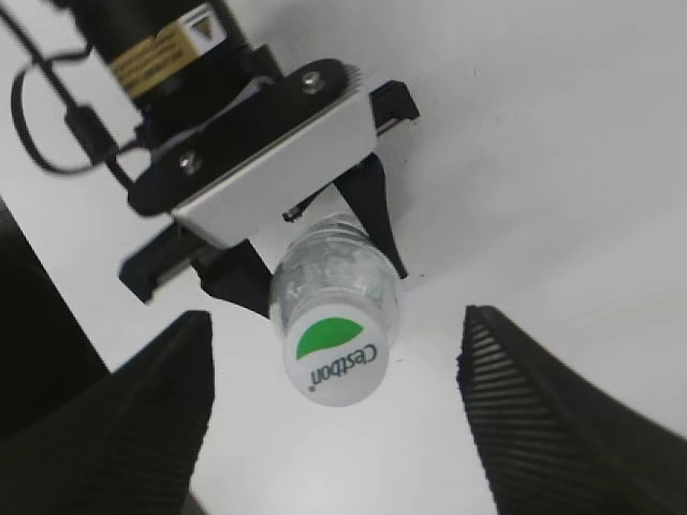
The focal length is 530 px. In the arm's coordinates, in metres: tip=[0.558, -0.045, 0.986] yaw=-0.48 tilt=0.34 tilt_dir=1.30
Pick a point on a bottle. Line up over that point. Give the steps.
Bottle: at (335, 300)
Where the gripper would land: (346, 319)
Gap right in the image ≈ -0.003 m
Gap up in the image ≈ 0.004 m
Image right, in the arm's axes = (cos(yaw), sin(yaw)) = (cos(-0.48), sin(-0.48)) = (0.887, -0.462)
Image up, in the arm's axes = (-sin(yaw), cos(yaw)) = (0.462, 0.887)
Move = gap right * image right + gap up * image up = -0.003 * (0.887, -0.462) + 0.004 * (0.462, 0.887) = (-0.001, 0.005) m
Target = tip + move = (0.558, -0.045) + (-0.001, 0.005) = (0.557, -0.040) m
Distance to move = sqrt((-0.001)^2 + 0.005^2) = 0.005 m
Already lined up (within 0.02 m)? 0.005 < 0.02, so yes
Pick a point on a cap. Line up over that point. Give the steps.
Cap: at (337, 346)
Where the gripper would land: (346, 319)
Gap right in the image ≈ -0.003 m
Gap up in the image ≈ -0.007 m
Image right, in the arm's axes = (cos(yaw), sin(yaw)) = (cos(-0.48), sin(-0.48)) = (0.887, -0.462)
Image up, in the arm's axes = (-sin(yaw), cos(yaw)) = (0.462, 0.887)
Move = gap right * image right + gap up * image up = -0.003 * (0.887, -0.462) + (-0.007) * (0.462, 0.887) = (-0.006, -0.005) m
Target = tip + move = (0.558, -0.045) + (-0.006, -0.005) = (0.552, -0.050) m
Distance to move = sqrt((-0.006)^2 + (-0.005)^2) = 0.008 m
Already lined up (within 0.02 m)? 0.008 < 0.02, so yes
